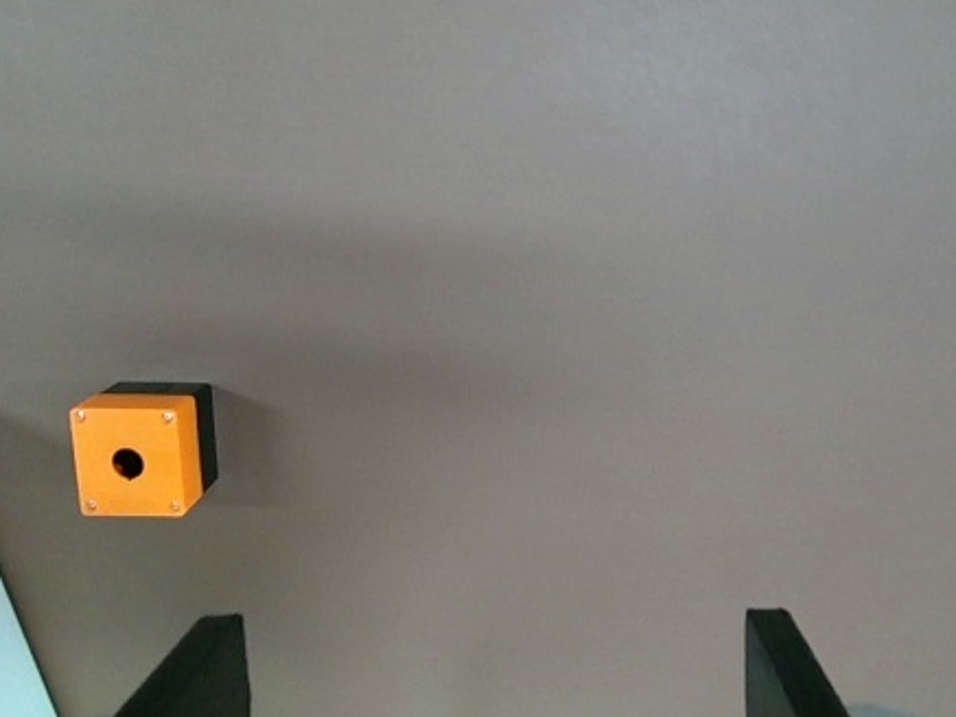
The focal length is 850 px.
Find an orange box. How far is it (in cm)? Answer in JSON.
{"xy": [141, 436], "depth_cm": 56.2}
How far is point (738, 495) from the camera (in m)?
0.636
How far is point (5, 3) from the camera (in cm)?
56.0
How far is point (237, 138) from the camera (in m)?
0.579
